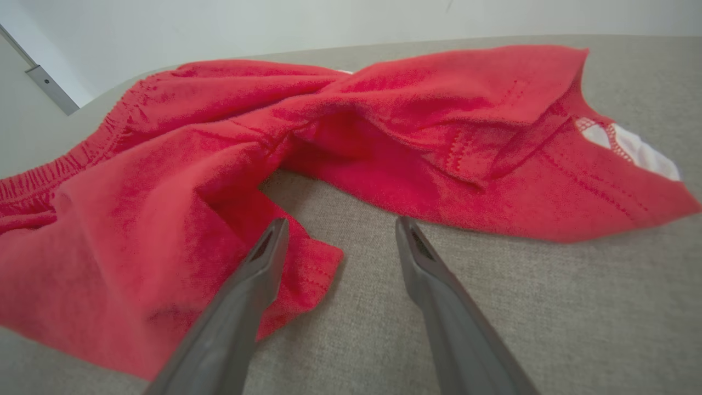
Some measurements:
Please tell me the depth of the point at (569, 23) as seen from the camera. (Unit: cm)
It's about 36.7 cm away.
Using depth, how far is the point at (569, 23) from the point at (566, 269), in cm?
roughly 46.1 cm
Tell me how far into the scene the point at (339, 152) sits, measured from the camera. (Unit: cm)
Somewhere near 13.4 cm.
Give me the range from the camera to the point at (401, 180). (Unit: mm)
The camera is 131 mm from the point at (401, 180).
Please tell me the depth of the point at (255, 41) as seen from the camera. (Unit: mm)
Roughly 538 mm from the viewpoint.
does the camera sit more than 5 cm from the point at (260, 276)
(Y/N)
Y.
